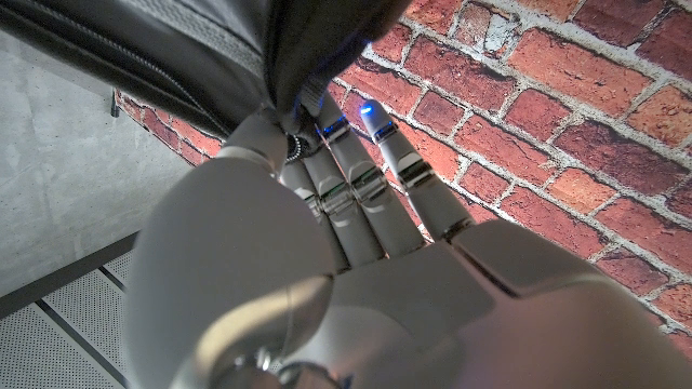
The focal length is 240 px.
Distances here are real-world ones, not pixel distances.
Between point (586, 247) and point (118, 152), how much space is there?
146.6 cm

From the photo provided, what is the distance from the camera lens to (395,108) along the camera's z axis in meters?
0.500

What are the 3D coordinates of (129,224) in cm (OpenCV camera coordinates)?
(-105.6, 11.0, 120.1)

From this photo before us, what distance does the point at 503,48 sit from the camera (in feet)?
1.323

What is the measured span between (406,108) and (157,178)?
1.251m

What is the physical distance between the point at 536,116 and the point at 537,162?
0.259ft

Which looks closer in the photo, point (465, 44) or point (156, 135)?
point (465, 44)

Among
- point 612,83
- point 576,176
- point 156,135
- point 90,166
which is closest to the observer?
point 612,83

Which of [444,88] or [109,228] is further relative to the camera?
[109,228]

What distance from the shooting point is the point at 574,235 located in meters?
0.467

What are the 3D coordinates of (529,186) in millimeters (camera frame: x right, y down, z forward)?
(365, -25, 466)

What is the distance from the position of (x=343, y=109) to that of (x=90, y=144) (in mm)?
947

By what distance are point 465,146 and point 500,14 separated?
0.200 meters

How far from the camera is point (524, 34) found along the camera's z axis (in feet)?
1.267

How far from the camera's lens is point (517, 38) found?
392 mm

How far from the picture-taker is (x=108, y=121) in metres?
0.863

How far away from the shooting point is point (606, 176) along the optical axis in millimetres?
416

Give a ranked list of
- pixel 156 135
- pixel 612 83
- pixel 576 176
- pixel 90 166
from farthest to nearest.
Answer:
1. pixel 90 166
2. pixel 156 135
3. pixel 576 176
4. pixel 612 83

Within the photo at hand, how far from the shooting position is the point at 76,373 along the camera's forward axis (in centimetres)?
85.3

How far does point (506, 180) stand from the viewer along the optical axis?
47.6 centimetres

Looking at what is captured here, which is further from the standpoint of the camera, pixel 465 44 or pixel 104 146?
pixel 104 146

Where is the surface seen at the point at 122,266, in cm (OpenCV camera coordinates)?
(-104.6, 29.2, 115.5)

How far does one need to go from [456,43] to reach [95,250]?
1.582m
